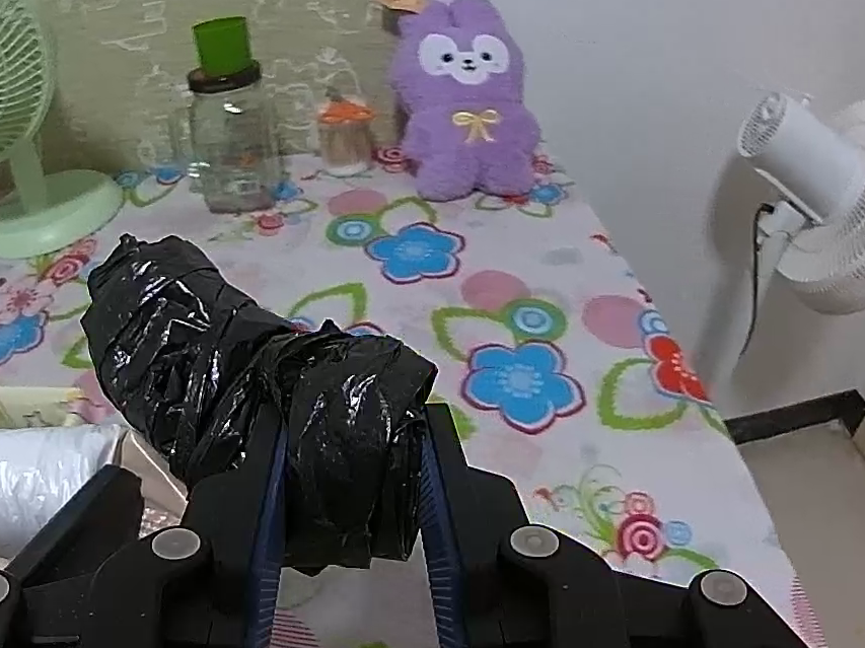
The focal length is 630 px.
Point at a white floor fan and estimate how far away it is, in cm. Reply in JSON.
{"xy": [854, 223], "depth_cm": 54.2}
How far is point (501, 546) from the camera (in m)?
0.08
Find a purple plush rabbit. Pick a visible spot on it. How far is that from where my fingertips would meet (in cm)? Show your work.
Where the fingertips would meet: at (355, 437), depth ≈ 12.9 cm
Purple plush rabbit: at (471, 136), depth ≈ 58.0 cm
Ahead = object depth − fingertip depth = 58.0 − 12.9 = 45.1 cm
Right of the fingertips ≈ 11.3 cm
Down from the fingertips ≈ -15.9 cm
Distance = √(ahead² + right² + down²) = √(45.1² + 11.3² + (-15.9)²) = 49.1 cm
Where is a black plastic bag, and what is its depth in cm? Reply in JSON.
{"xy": [190, 356], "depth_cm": 13.6}
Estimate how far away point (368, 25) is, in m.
0.66
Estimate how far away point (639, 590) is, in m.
0.07
